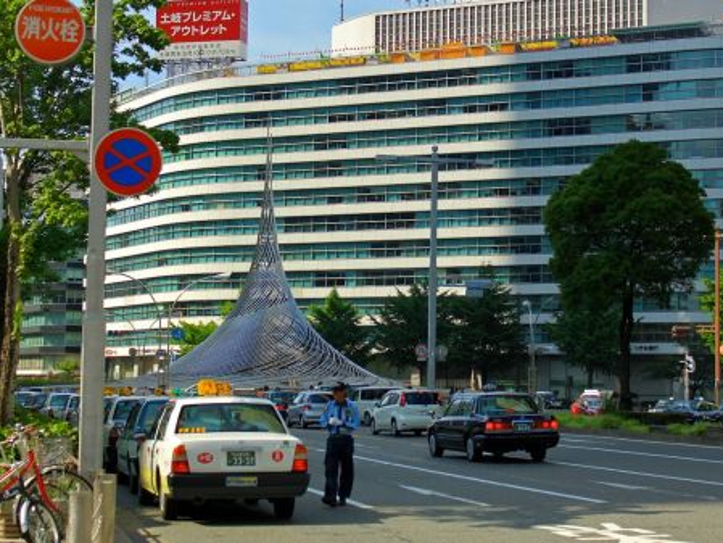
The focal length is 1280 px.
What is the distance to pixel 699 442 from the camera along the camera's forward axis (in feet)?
118

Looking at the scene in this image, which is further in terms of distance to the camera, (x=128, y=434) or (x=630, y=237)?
(x=630, y=237)

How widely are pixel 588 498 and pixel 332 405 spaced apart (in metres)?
3.94

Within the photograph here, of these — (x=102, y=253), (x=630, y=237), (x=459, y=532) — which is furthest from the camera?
(x=630, y=237)

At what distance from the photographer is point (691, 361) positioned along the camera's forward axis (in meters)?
79.1

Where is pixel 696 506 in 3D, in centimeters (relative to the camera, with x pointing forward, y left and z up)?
(1703, -443, -311)

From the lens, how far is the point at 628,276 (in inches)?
1662

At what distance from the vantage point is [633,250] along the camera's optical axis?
140ft

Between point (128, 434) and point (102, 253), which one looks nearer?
point (102, 253)

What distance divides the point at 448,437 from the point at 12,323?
36.5 feet

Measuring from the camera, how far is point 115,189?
11.6m

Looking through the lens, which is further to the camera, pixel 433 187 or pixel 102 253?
pixel 433 187

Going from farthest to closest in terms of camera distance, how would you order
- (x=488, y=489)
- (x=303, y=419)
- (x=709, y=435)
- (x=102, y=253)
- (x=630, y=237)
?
(x=303, y=419)
(x=630, y=237)
(x=709, y=435)
(x=488, y=489)
(x=102, y=253)

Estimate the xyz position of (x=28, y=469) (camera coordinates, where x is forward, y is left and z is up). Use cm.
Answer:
(1214, 316, -188)

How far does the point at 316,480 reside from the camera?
73.8ft

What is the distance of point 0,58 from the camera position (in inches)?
859

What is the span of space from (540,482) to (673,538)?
8170 mm

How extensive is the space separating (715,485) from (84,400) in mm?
12379

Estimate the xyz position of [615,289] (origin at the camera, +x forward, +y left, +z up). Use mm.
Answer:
(42872, -8483, -591)

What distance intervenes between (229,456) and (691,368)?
2539 inches

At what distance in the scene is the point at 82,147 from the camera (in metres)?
12.5

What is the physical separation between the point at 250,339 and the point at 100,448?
208 ft

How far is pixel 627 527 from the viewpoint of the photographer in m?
14.5
